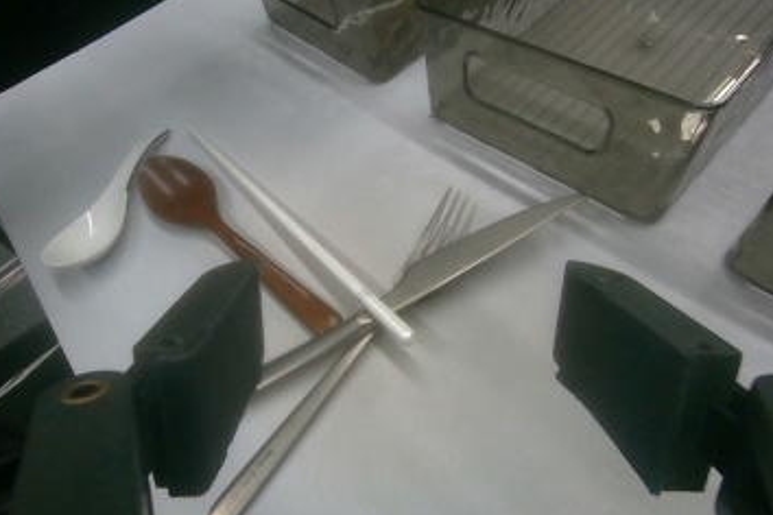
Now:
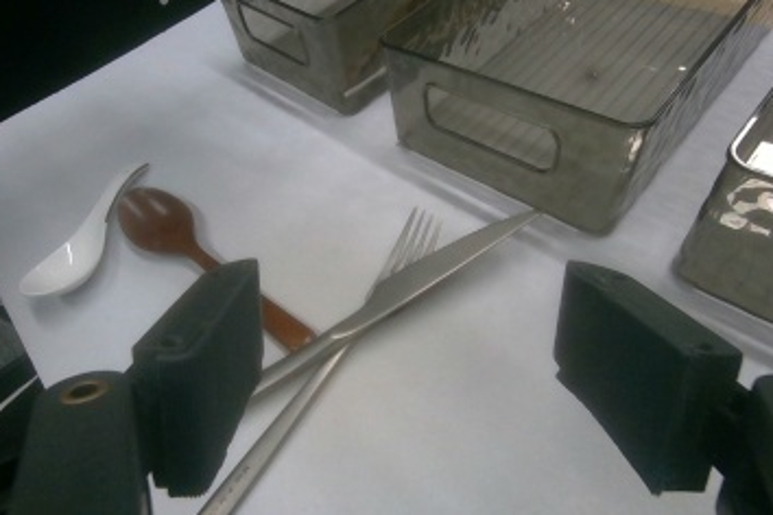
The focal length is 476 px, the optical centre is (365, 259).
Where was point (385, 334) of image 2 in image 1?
[414, 320]
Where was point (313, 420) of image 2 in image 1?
[338, 405]
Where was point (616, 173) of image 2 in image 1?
[673, 157]
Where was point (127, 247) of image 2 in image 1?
[149, 218]
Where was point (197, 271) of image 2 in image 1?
[220, 246]
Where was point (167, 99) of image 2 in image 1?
[188, 61]
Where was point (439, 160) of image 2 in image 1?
[475, 135]
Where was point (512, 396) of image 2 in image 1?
[546, 390]
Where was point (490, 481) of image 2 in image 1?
[520, 478]
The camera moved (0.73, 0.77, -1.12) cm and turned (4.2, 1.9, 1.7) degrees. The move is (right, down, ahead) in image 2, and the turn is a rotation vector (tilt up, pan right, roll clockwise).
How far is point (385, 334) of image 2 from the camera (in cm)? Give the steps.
In image 1: (414, 320)
Lens distortion: small
Without the rotation = (414, 320) rotated by (-4.2, -1.9, -1.7) degrees = (401, 354)
Parallax in y = 354 − 334 = 20 px
Pixels from centre = 354 − 259 = 95 px
Depth = (focal length × move down − pixels from centre × move ahead) ÷ parallax = (476 × 0.77 − 95 × (-1.12)) ÷ 20 = (366.52 − (-106.4)) ÷ 20 = 472.92 ÷ 20 = 23.6 cm
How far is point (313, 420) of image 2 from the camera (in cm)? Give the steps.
In image 1: (338, 405)
Lens distortion: small
Without the rotation = (338, 405) rotated by (-4.2, -1.9, -1.7) degrees = (326, 446)
Parallax in y = 446 − 420 = 26 px
Pixels from centre = 446 − 259 = 187 px
Depth = (focal length × move down − pixels from centre × move ahead) ÷ parallax = (476 × 0.77 − 187 × (-1.12)) ÷ 26 = (366.52 − (-209.44)) ÷ 26 = 575.96 ÷ 26 = 22.2 cm
